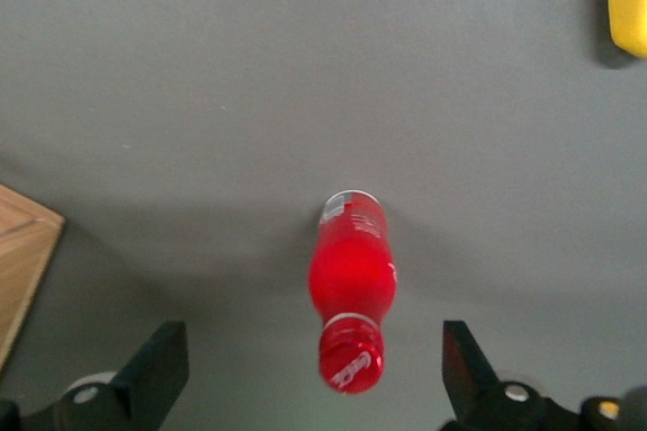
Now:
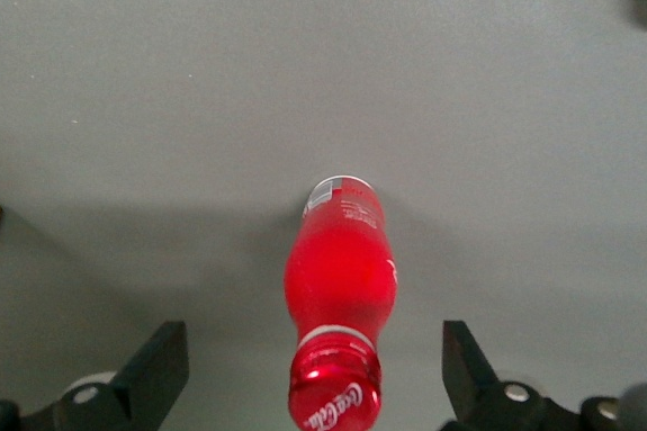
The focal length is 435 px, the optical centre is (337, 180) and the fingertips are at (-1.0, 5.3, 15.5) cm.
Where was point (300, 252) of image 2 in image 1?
[321, 257]
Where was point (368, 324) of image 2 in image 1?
[374, 312]
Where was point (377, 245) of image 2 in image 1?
[381, 252]
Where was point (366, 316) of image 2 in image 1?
[373, 306]
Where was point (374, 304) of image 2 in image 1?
[379, 297]
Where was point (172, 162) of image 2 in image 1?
[208, 179]
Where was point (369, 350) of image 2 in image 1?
[375, 330]
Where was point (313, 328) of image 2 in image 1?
[334, 315]
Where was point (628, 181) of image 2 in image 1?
[596, 192]
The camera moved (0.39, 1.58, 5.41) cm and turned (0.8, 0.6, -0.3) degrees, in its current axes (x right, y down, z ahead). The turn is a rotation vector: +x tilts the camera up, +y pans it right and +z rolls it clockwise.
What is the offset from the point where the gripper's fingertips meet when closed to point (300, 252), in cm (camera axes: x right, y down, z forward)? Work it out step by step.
In image 1: (321, 257)
Lens distortion: small
Corrected for the turn = (321, 257) rotated by (-0.8, -0.6, 0.3) degrees = (316, 263)
Shift in x = 316 - 300 = 16 px
Pixels from centre = 316 - 337 = -21 px
Depth = (focal length * move right - pixels from centre * move ahead) / shift = (435 * 0.39 - (-21) * 5.41) / 16 = (169.65 - (-113.61)) / 16 = 283.26 / 16 = 17.7 cm
Right of the camera = (x - centre x) * depth / focal length = (300 - 337) * 17.7 / 435 = -1.5 cm
Down from the camera = (y - centre y) * depth / focal length = (252 - 180) * 17.7 / 435 = 2.9 cm
Offset = (right, down, depth) - fingertips = (-1.5, 2.9, 17.7) - (-1.0, 5.3, 15.5) = (-0.5, -2.4, 2.2) cm
Between the fingers? no
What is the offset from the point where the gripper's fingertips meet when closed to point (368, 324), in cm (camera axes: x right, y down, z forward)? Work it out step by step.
In image 1: (374, 312)
Lens distortion: small
Corrected for the turn = (374, 312) rotated by (-0.8, -0.6, 0.3) degrees = (369, 319)
Shift in y = 319 - 324 = -5 px, too small to triangulate
Estimated depth ≈ 15.7 cm
Right of the camera = (x - centre x) * depth / focal length = (368 - 337) * 15.7 / 435 = 1.1 cm
Down from the camera = (y - centre y) * depth / focal length = (324 - 180) * 15.7 / 435 = 5.2 cm
Offset = (right, down, depth) - fingertips = (1.1, 5.2, 15.7) - (-1.0, 5.3, 15.5) = (2.1, -0.1, 0.2) cm
Between the fingers? maybe
